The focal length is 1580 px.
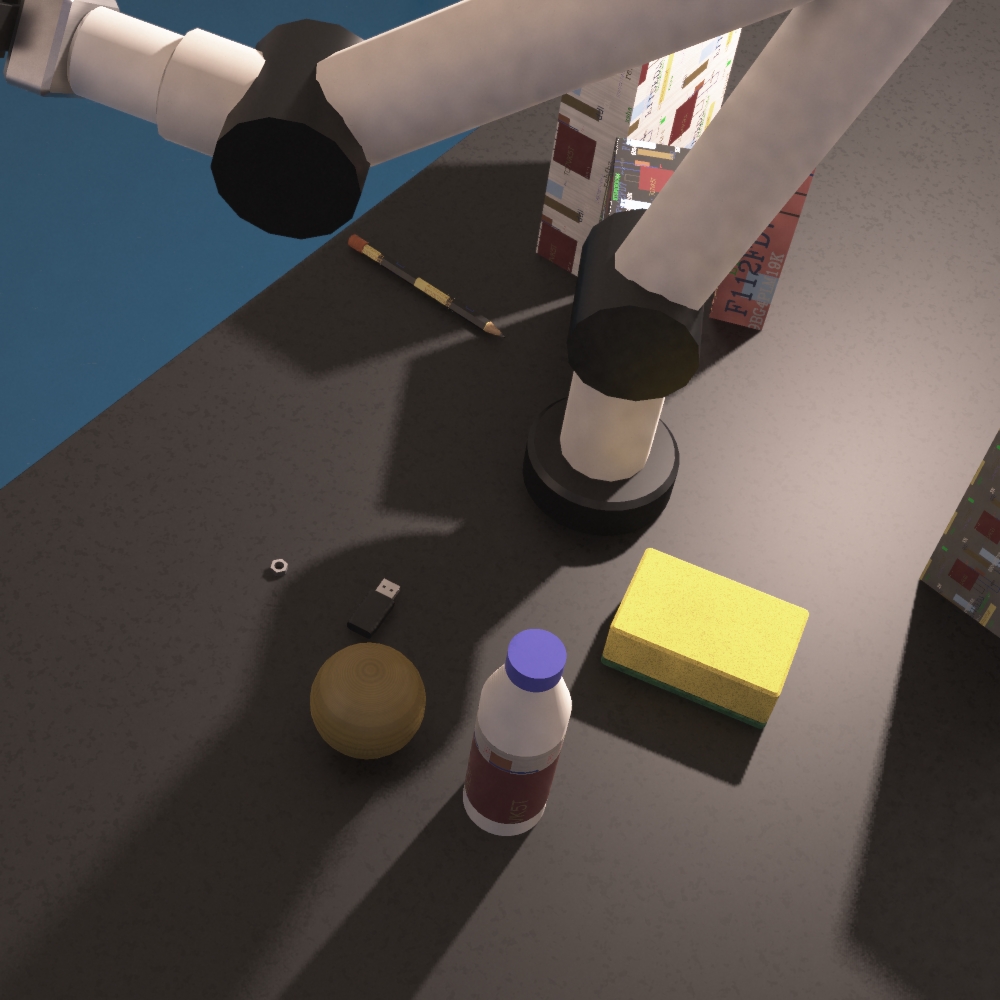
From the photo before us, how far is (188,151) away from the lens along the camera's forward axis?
2260mm

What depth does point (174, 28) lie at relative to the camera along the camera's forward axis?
7.987ft

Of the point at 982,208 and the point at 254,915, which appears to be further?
the point at 982,208

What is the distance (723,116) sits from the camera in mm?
830

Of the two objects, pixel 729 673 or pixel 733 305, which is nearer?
pixel 729 673

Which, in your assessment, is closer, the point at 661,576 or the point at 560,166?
the point at 661,576

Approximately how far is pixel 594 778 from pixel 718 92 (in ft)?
1.804

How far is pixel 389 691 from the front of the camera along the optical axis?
0.882 metres

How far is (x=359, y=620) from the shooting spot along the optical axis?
97.5cm

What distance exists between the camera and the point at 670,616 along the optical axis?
0.963 meters

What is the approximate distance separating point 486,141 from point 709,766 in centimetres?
58.4

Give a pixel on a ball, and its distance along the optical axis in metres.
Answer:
(367, 701), 0.878 metres

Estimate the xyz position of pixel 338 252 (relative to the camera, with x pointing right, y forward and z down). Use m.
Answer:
(-0.122, 1.189, -0.186)

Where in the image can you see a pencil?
(423,285)

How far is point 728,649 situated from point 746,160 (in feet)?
0.975

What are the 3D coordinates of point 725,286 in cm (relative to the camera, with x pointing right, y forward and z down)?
(16.6, 116.0, -15.7)

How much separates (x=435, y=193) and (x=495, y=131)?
9.6cm

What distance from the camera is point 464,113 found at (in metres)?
0.789

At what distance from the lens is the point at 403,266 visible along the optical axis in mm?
1174
